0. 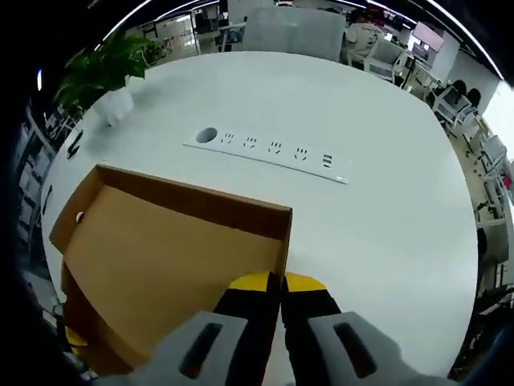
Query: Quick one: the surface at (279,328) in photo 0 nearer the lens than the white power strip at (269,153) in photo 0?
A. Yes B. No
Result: A
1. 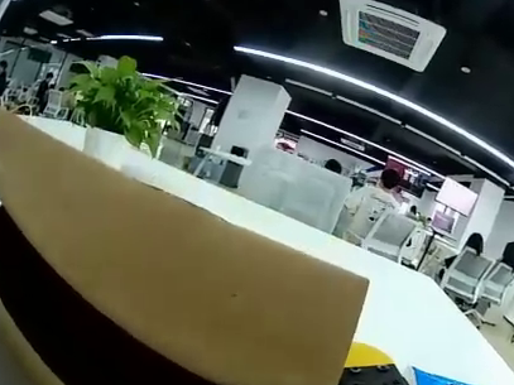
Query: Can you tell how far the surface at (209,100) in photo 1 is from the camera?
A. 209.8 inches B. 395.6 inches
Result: A
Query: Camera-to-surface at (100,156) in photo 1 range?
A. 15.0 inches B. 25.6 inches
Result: B
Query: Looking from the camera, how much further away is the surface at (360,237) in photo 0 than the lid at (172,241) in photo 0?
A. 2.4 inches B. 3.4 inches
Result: A
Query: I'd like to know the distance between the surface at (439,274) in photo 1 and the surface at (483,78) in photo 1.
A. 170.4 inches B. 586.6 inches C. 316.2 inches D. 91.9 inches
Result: D
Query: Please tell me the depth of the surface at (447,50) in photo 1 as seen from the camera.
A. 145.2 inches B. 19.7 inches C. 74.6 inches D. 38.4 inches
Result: C
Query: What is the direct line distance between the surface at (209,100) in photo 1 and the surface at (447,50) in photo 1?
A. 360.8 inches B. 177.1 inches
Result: B
